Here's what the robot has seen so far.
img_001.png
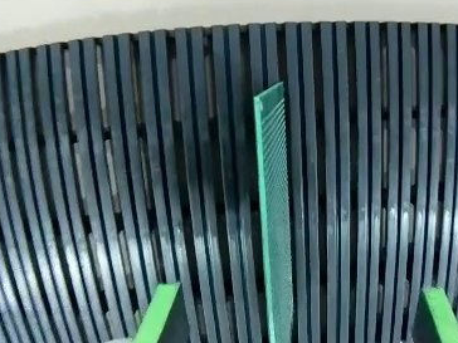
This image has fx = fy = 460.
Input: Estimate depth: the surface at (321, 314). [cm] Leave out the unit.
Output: 23.0
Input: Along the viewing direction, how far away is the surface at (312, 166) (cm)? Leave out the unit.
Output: 20.4
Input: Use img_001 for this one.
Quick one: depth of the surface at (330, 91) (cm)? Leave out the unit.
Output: 19.5
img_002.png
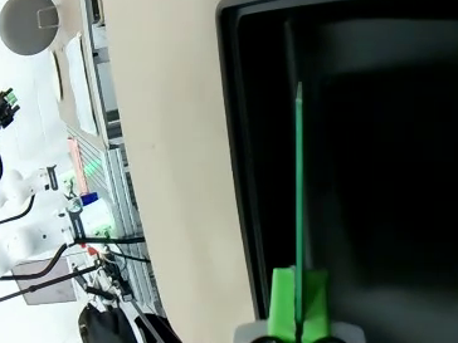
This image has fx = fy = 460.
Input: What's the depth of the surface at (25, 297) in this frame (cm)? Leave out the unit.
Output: 262.9
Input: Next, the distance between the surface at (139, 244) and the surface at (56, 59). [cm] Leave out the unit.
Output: 98.0
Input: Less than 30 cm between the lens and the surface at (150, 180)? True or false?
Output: false
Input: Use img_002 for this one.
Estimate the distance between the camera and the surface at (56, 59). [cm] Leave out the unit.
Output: 194.4
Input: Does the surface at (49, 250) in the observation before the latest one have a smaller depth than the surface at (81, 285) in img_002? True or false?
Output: true
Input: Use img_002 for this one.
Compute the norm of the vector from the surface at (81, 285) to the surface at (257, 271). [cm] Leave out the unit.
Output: 260.2
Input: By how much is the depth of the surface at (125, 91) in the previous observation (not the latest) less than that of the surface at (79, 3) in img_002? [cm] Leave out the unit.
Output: 107.6
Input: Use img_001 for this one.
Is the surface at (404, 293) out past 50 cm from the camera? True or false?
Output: false
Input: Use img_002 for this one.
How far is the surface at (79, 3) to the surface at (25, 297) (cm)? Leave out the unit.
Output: 207.0
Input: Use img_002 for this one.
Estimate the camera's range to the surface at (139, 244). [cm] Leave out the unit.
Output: 157.7
